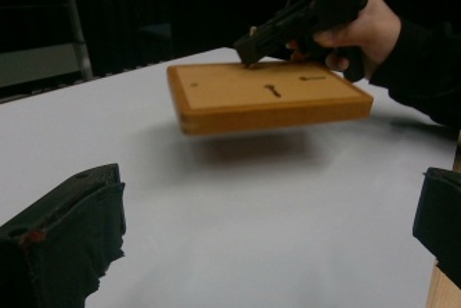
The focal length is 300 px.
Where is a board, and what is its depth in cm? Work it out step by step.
Position in the image: (266, 95)
Edges: (173, 100), (368, 93)
Size in the image = √((368 - 173)² + (100 - 93)²) = 195 px
Actual size ≈ 16.8 cm
Distance from the camera = focal length × actual size / size in the image = 300 × 16.8 / 195 = 25.8 cm
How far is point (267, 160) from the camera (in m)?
0.308
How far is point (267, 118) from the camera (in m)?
0.240
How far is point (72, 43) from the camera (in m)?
1.640
